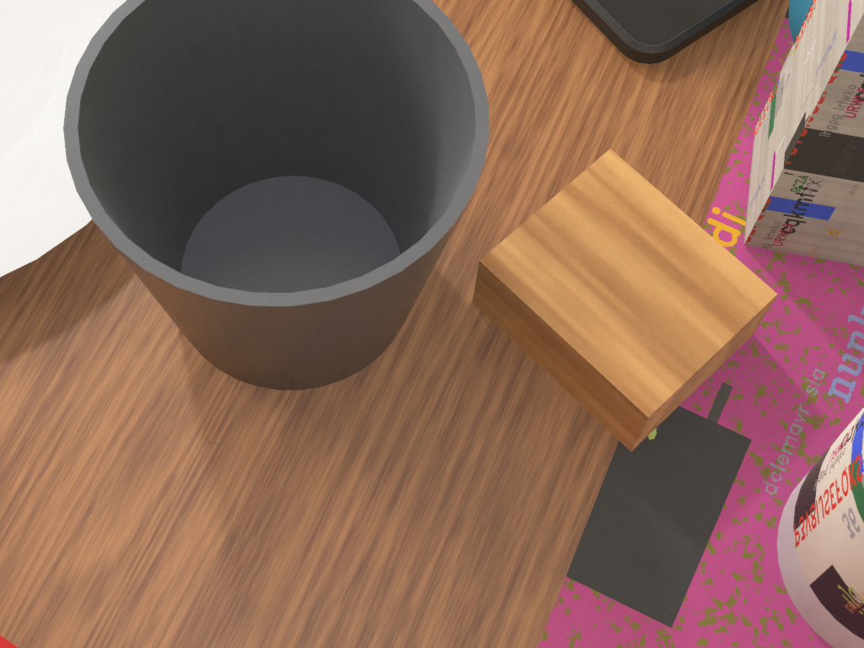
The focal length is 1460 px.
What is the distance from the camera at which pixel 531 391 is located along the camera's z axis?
0.370m

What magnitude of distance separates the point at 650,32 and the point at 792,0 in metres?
0.039

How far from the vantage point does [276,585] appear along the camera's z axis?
0.346 m

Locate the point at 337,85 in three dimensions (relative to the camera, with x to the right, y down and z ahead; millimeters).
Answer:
(-23, -58, 358)

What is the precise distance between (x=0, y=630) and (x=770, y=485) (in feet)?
0.618

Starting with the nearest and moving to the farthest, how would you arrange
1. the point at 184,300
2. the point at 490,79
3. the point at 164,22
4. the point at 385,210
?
the point at 184,300 → the point at 164,22 → the point at 385,210 → the point at 490,79

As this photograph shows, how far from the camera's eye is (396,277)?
29.8 cm

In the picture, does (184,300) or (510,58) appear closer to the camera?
(184,300)

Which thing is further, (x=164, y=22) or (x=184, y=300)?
(x=164, y=22)

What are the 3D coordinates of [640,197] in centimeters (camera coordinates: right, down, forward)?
(5.3, -3.2, 36.8)

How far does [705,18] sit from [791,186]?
0.074m

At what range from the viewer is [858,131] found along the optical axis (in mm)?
335

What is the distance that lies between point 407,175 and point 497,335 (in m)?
0.048

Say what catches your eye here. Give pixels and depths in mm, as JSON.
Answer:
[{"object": "block", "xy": [620, 298], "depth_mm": 355}]

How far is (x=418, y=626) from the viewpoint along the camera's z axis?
1.126ft

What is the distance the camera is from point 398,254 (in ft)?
1.246

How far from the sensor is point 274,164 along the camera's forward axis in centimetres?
38.3

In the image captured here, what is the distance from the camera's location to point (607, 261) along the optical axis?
14.15 inches
